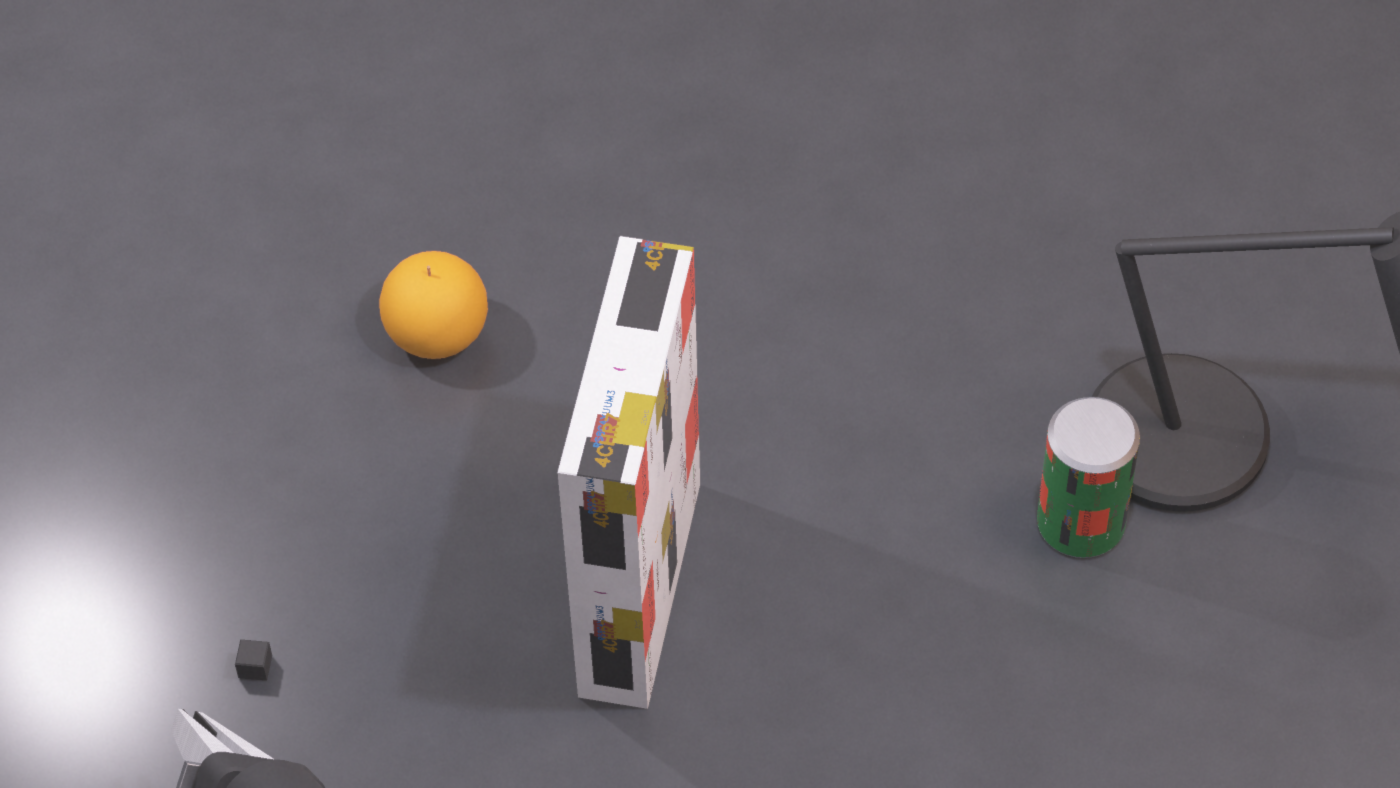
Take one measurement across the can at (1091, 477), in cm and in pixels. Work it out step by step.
True size ~ 6.4 cm
Endpoints: (1043, 470), (1131, 484)
Size in the image = sqrt((1131 - 1043)**2 + (484 - 470)**2) = 89 px
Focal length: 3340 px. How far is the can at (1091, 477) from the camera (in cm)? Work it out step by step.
Distance = focal length * true size / size in the image = 3340 * 6.4 / 89 = 240.2 cm
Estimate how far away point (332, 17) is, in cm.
279.2
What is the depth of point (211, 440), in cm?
254.9
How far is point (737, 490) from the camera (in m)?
2.52
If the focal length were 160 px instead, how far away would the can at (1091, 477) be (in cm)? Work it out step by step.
Distance = focal length * true size / size in the image = 160 * 6.4 / 89 = 11.5 cm
